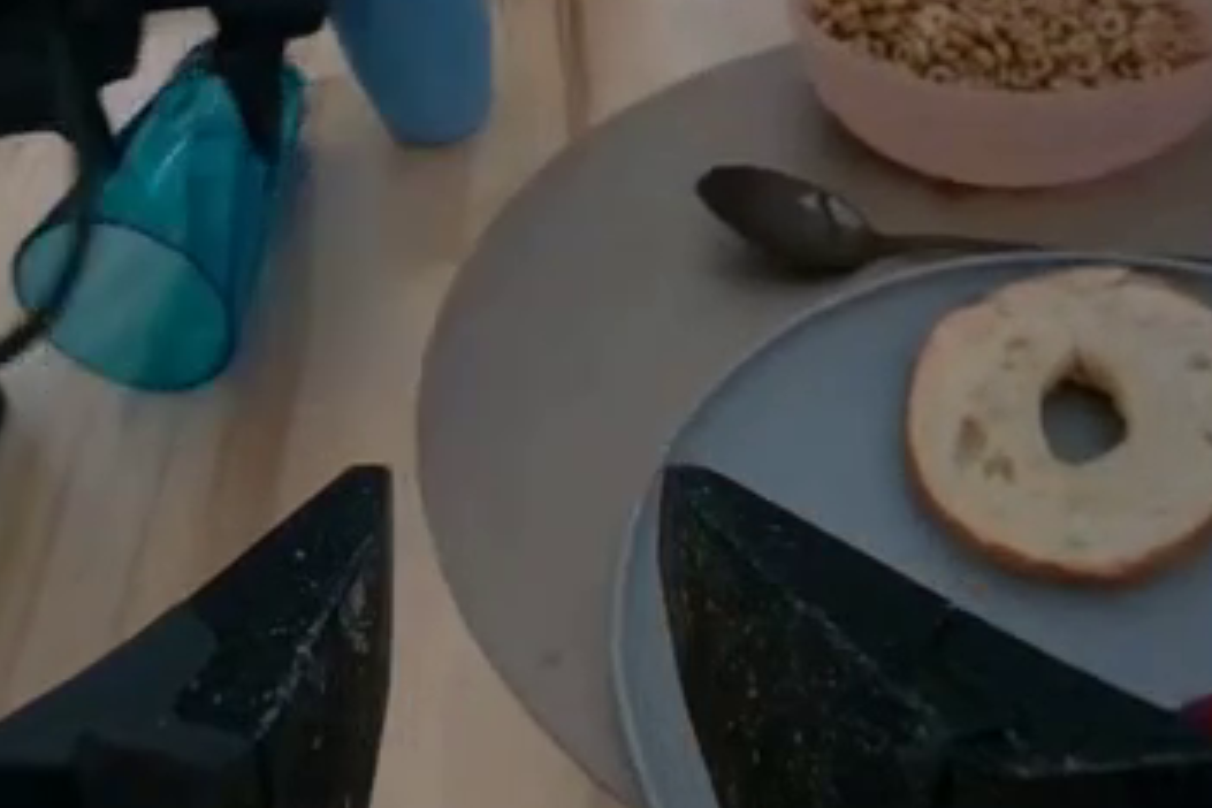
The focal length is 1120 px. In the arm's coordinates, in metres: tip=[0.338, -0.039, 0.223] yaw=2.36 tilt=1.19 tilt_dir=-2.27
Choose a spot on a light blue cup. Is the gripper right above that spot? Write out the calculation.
Light blue cup: at (409, 15)
Where the gripper would land: below the image
Offset right in the image: about -0.050 m
Offset up in the image: about 0.357 m
Image right, in the arm's axes = (cos(yaw), sin(yaw)) = (cos(2.36), sin(2.36)) = (-0.710, 0.704)
Image up, in the arm's axes = (-sin(yaw), cos(yaw)) = (-0.704, -0.710)
Move = offset right * image right + offset up * image up = -0.050 * (-0.710, 0.704) + 0.357 * (-0.704, -0.710) = (-0.216, -0.289) m
Goal = tip + move = (0.338, -0.039) + (-0.216, -0.289) = (0.122, -0.328) m
Distance to move = sqrt((-0.216)^2 + (-0.289)^2) = 0.361 m
Lined up (within 0.02 m)? 0.361 >= 0.02, so no
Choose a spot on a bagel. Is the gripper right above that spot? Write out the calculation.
Bagel: at (1092, 523)
Where the gripper would land: below the image
Offset right in the image: about 0.133 m
Offset up in the image: about 0.127 m
Image right, in the arm's axes = (cos(yaw), sin(yaw)) = (cos(2.36), sin(2.36)) = (-0.710, 0.704)
Image up, in the arm's axes = (-sin(yaw), cos(yaw)) = (-0.704, -0.710)
Move = offset right * image right + offset up * image up = 0.133 * (-0.710, 0.704) + 0.127 * (-0.704, -0.710) = (-0.184, 0.003) m
Goal = tip + move = (0.338, -0.039) + (-0.184, 0.003) = (0.154, -0.036) m
Distance to move = sqrt((-0.184)^2 + 0.003^2) = 0.184 m
Lined up (within 0.02 m)? 0.184 >= 0.02, so no
